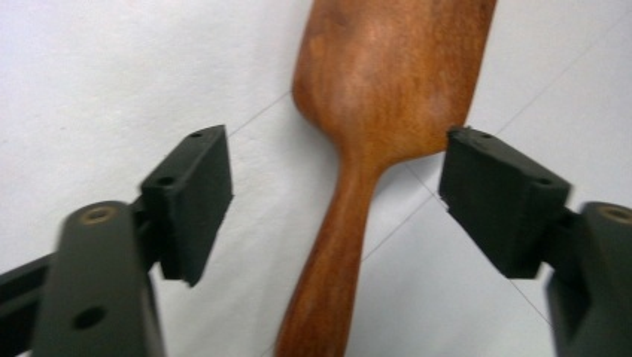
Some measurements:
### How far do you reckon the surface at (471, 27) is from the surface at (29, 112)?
22.0 cm.

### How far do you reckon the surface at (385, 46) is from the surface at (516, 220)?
9.2 cm.

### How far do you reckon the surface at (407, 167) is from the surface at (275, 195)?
7.2 cm.

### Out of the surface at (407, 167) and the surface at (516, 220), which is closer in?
The surface at (516, 220).

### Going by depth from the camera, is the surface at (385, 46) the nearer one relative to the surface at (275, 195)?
Yes.

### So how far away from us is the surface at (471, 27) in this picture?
14.4 cm.

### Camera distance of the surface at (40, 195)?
15.6 cm.

